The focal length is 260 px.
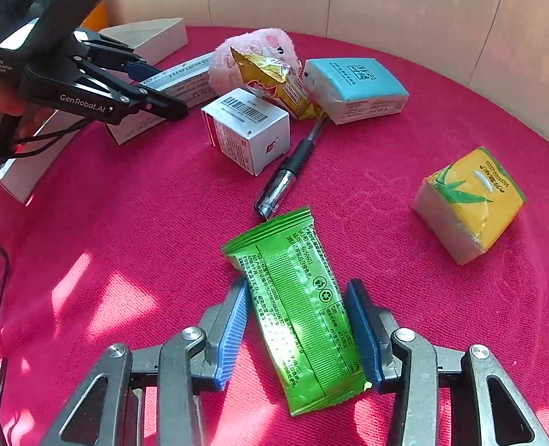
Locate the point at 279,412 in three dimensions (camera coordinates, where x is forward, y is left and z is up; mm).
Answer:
(96, 0, -86)

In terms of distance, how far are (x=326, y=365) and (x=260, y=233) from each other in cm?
6.9

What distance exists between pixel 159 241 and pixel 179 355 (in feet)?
0.30

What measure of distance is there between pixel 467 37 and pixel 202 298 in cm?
36.3

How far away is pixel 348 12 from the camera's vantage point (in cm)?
23.7

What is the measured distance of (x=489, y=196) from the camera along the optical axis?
11.1 centimetres

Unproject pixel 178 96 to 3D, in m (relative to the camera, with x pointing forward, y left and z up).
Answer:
(0.193, 0.083, 0.106)

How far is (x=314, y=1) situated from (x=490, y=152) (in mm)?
275

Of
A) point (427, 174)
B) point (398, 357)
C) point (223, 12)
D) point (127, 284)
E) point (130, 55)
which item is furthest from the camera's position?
point (223, 12)

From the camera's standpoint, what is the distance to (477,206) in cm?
10.9

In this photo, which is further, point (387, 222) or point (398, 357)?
point (387, 222)

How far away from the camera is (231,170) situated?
16.8cm

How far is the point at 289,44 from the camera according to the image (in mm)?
172

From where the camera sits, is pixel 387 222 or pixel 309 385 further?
pixel 387 222

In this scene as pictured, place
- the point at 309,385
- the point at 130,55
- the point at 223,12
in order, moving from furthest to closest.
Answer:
1. the point at 223,12
2. the point at 130,55
3. the point at 309,385

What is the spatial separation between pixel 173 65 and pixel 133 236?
0.23 m

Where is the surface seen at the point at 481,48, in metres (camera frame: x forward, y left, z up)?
(0.179, -0.234, 0.206)

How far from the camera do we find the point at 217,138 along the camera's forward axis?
0.549 feet

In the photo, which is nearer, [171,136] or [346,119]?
[346,119]

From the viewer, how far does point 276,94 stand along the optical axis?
0.14 m

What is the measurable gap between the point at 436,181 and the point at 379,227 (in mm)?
42

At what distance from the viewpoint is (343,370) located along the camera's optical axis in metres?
0.10

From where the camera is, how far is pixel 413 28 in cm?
21.3
